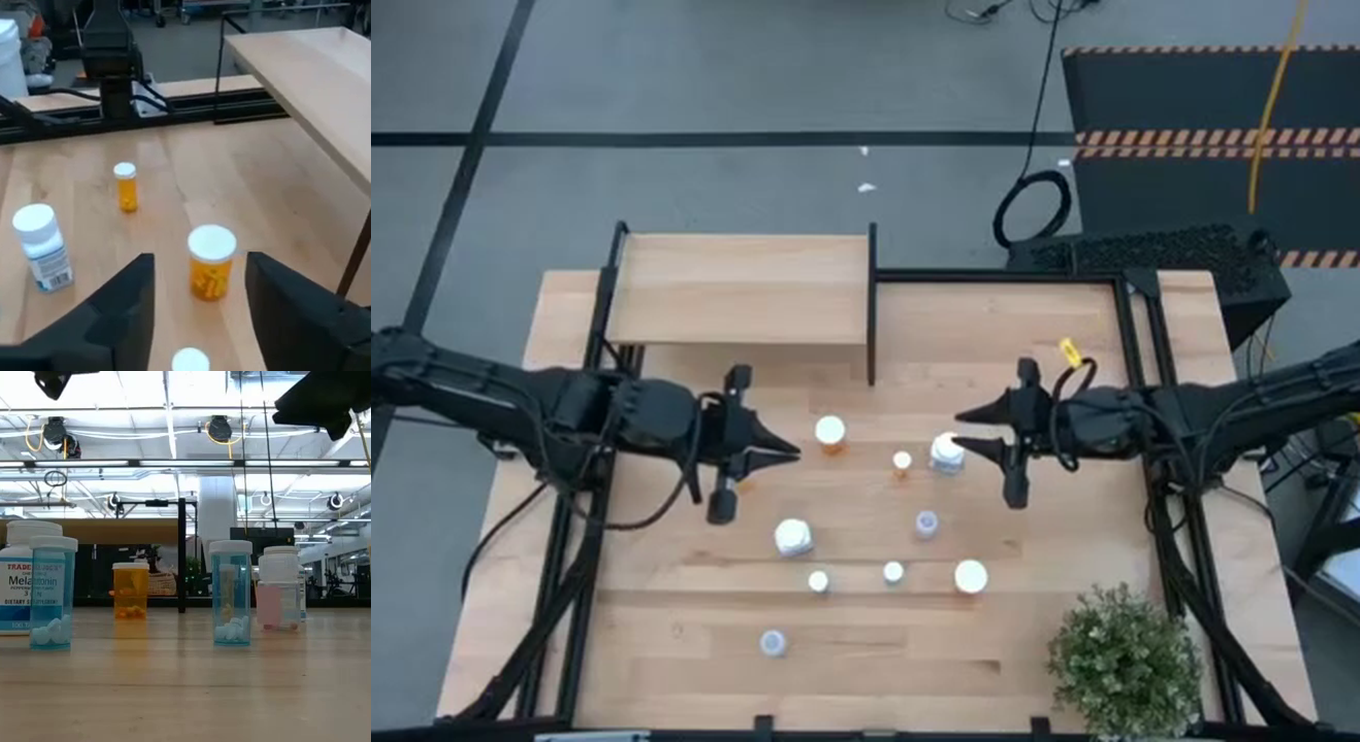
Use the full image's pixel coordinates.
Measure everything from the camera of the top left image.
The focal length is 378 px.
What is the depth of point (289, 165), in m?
0.552
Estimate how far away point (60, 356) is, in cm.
3.7
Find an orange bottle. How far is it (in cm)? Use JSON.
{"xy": [211, 261], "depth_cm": 33.5}
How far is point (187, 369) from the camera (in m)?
0.261
